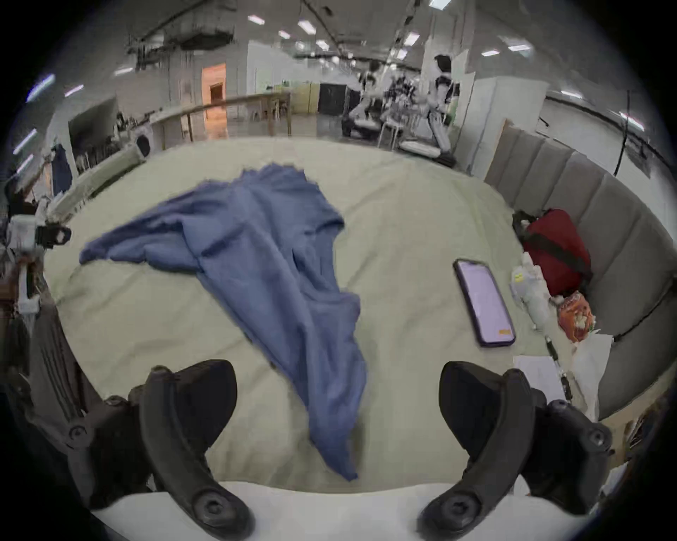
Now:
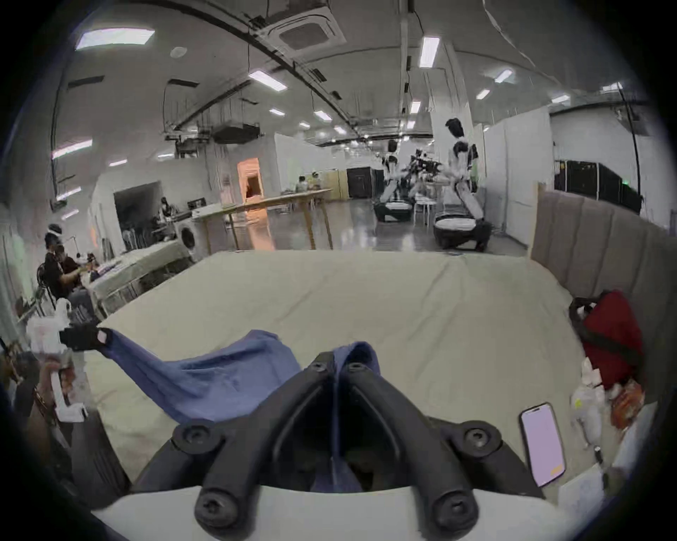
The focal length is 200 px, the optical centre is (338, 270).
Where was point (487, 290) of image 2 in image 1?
[430, 181]
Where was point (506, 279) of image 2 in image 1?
[452, 182]
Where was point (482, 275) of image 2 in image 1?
[429, 173]
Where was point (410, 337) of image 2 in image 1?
[346, 188]
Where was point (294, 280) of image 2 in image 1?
[247, 154]
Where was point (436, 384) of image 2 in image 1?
[364, 218]
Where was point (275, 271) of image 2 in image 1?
[230, 150]
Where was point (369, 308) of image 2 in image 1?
[313, 169]
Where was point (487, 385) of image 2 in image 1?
[416, 231]
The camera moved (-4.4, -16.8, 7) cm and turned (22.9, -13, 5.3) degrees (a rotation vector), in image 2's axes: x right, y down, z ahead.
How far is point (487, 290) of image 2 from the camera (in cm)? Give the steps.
Same point in image 1: (430, 181)
Lens distortion: too large to triangulate
Depth by eye: about 54.1 cm
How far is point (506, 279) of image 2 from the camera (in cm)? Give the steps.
Same point in image 1: (452, 182)
Lens distortion: too large to triangulate
Depth by eye: about 57.1 cm
